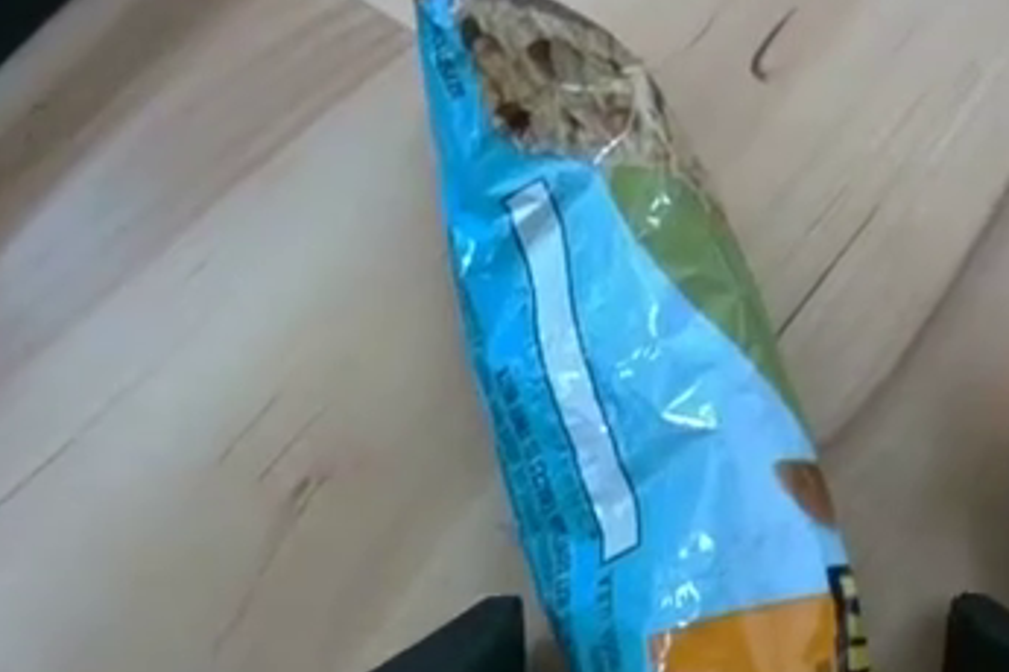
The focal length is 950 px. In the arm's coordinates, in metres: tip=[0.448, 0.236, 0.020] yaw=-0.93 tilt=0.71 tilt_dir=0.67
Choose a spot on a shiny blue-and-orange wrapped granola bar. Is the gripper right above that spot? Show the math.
Shiny blue-and-orange wrapped granola bar: pixel (656, 495)
Where the gripper would land: (736, 638)
Gap right in the image ~ -0.008 m
Gap up in the image ~ 0.009 m
Image right, in the arm's axes = (cos(yaw), sin(yaw)) = (cos(-0.93), sin(-0.93)) = (0.598, -0.802)
Image up, in the arm's axes = (-sin(yaw), cos(yaw)) = (0.802, 0.598)
Move = gap right * image right + gap up * image up = -0.008 * (0.598, -0.802) + 0.009 * (0.802, 0.598) = (0.002, 0.012) m
Target = tip + move = (0.448, 0.236) + (0.002, 0.012) = (0.450, 0.248) m
Length of the move = sqrt(0.002**2 + 0.012**2) = 0.012 m
Lined up (within 0.02 m)? 0.012 < 0.02, so yes
